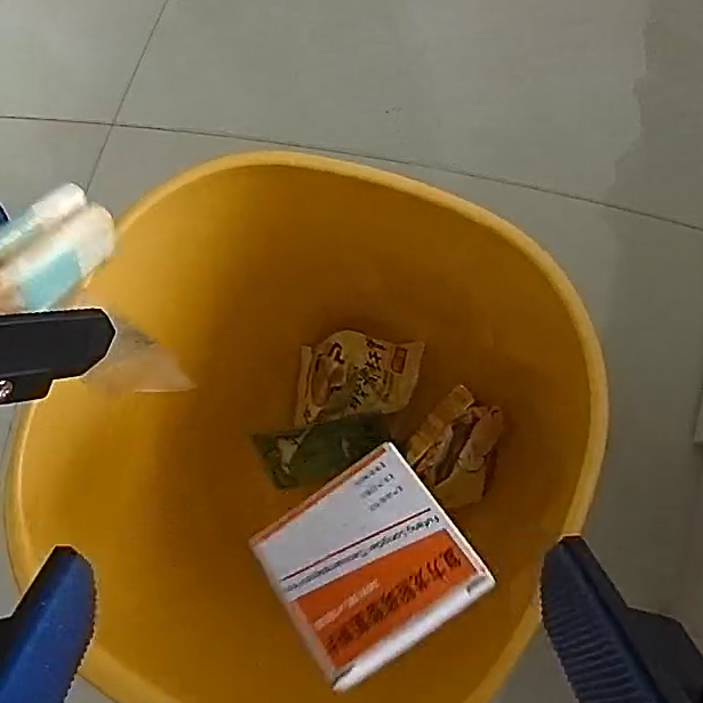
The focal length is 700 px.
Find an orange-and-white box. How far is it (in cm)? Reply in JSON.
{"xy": [372, 567], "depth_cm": 18.5}
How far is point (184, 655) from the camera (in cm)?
28.1
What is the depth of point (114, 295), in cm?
29.1
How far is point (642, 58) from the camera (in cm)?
62.7
